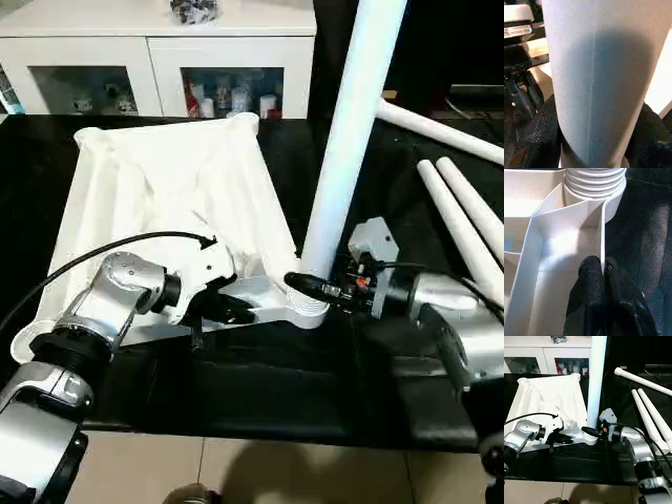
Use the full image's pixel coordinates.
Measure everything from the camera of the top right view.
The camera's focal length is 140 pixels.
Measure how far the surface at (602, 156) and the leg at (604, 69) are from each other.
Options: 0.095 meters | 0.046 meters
0.046 meters
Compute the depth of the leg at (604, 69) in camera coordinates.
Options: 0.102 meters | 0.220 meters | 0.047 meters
0.047 meters
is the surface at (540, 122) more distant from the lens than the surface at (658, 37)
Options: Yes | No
Yes
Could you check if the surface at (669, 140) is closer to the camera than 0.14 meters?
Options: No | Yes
Yes
